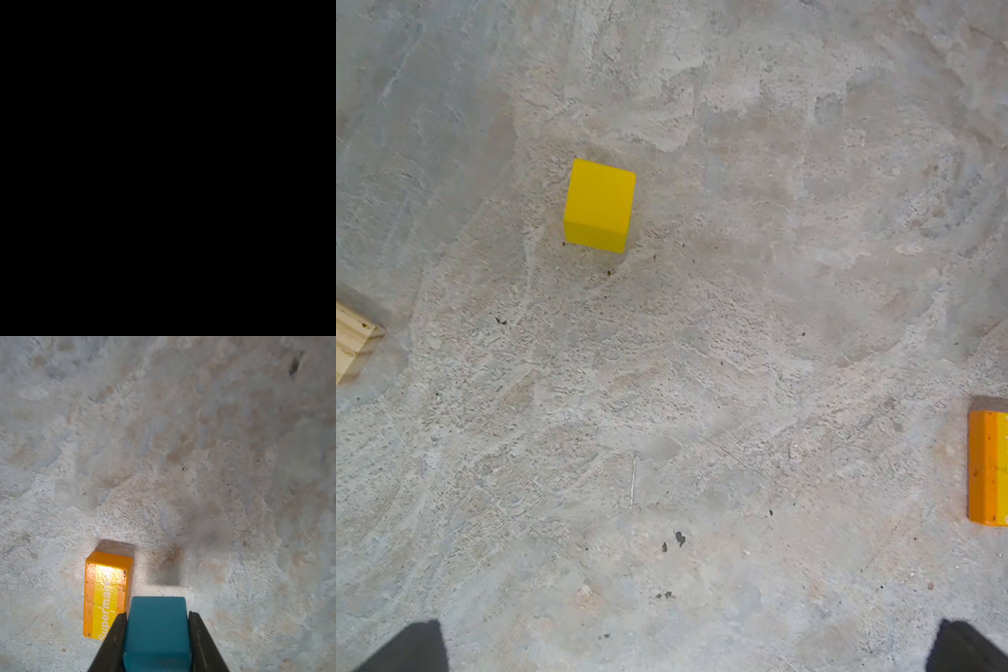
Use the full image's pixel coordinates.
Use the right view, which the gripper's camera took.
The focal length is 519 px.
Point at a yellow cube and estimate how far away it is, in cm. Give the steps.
Position in the image: (600, 204)
Endpoints: (566, 200), (630, 212)
Apparent span = √((630 − 566)² + (212 − 200)²) = 65 px
Physical span ≈ 3.0 cm
Distance = focal length × physical span ÷ apparent span = 519 × 3.0 ÷ 65 = 24.0 cm
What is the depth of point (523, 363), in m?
0.260
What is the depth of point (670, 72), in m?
0.293
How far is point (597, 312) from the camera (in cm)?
26.9
